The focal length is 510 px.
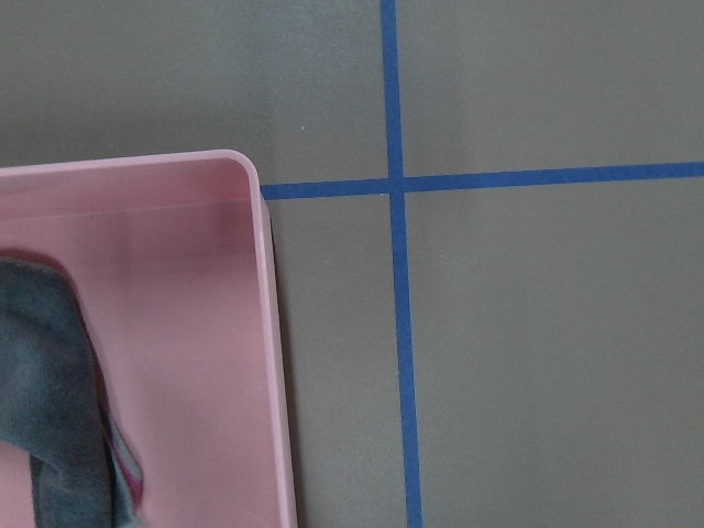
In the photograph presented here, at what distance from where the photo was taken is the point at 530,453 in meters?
0.345

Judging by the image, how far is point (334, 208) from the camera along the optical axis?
1.115 ft

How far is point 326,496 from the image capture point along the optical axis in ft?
1.118

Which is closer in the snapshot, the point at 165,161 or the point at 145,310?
the point at 165,161

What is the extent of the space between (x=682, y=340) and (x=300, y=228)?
0.271m

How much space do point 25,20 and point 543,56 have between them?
0.346 m

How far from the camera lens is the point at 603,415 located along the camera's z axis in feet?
1.134

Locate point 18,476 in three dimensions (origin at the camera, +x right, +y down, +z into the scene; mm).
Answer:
(-222, 142, 334)

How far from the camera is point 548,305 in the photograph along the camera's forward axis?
13.55 inches

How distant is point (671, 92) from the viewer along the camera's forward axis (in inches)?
13.58

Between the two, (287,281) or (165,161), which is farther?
(287,281)

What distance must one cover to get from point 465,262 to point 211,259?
0.556 ft

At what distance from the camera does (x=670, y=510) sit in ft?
1.139

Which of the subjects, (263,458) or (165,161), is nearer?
(165,161)

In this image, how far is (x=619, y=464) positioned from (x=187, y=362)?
0.984 ft

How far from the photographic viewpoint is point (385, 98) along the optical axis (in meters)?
0.340

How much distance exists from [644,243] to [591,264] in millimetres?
39

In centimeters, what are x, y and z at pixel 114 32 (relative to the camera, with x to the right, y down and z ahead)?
(-15.8, -15.2, 33.5)

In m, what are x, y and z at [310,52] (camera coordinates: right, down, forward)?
(-0.028, -0.140, 0.339)

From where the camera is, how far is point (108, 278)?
1.098ft

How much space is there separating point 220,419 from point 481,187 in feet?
0.763
